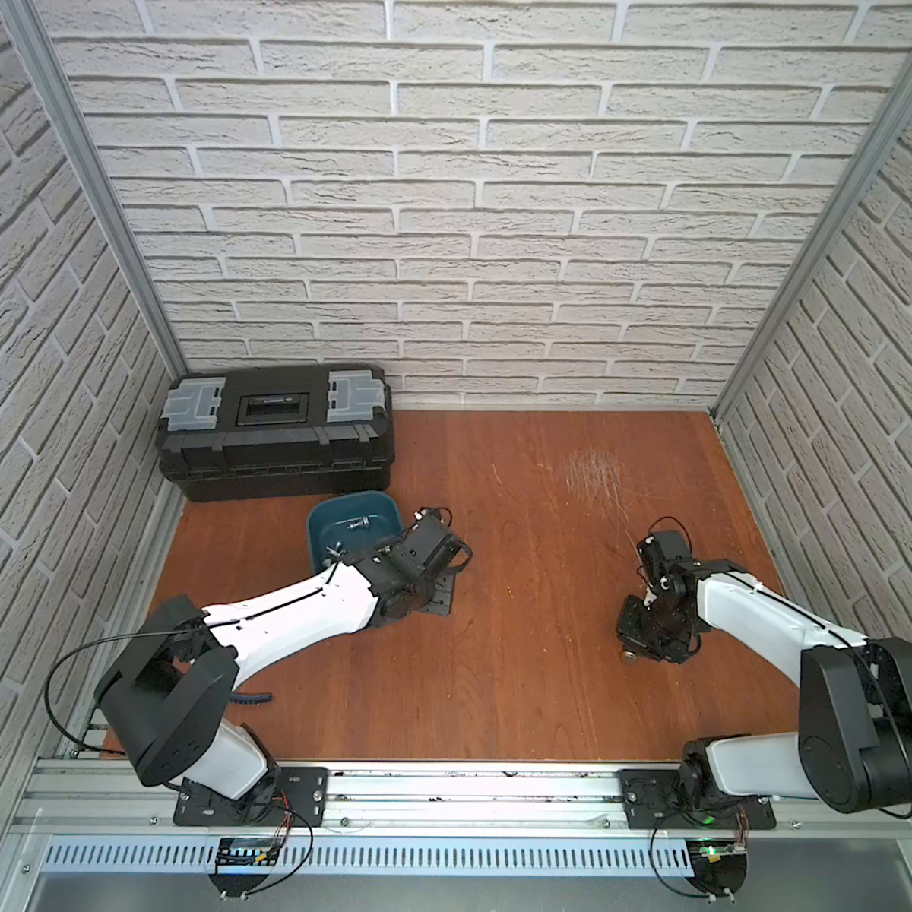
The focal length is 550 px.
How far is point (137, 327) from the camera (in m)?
1.03
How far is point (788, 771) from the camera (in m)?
0.53
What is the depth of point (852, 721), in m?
0.44
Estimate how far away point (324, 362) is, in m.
1.18
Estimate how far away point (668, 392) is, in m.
1.25
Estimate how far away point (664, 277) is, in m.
1.02
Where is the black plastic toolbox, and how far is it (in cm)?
(267, 431), 95.3 cm
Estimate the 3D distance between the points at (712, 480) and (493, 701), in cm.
63.8
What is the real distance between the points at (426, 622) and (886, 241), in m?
0.92
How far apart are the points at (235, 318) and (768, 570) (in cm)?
111.3
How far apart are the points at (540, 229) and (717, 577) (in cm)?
63.5
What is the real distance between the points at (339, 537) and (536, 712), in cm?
44.8
